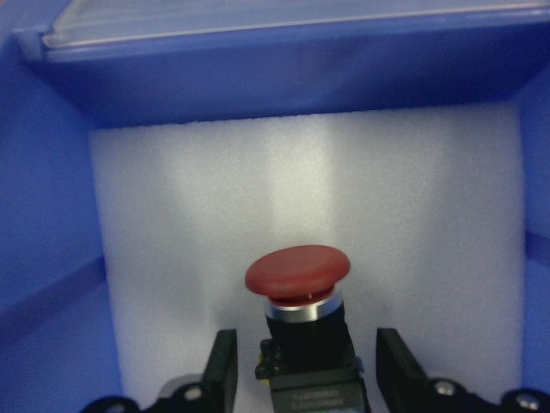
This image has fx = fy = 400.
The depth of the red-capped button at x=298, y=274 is 14.2 cm.
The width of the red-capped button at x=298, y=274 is 3.7 cm.
